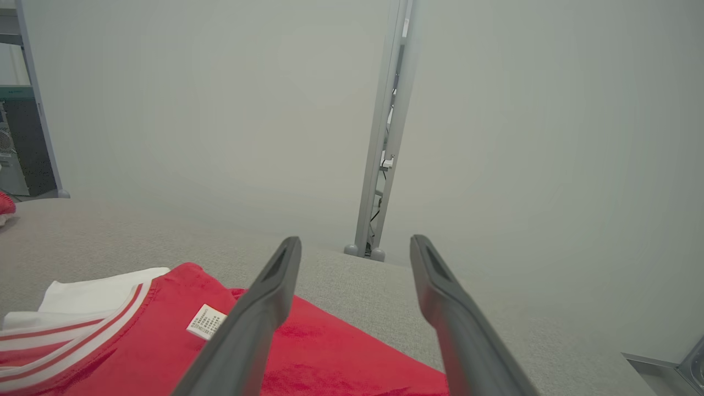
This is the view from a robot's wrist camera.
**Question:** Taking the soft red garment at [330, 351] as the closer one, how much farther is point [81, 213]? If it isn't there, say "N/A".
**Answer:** ~21.0 centimetres

